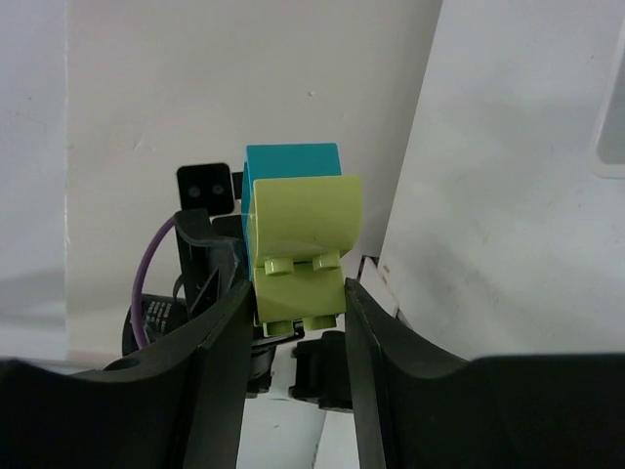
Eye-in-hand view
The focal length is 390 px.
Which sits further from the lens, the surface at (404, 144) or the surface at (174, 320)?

the surface at (404, 144)

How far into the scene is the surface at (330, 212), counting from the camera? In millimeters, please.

approximately 120 millimetres

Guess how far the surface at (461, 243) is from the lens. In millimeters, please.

approximately 424 millimetres

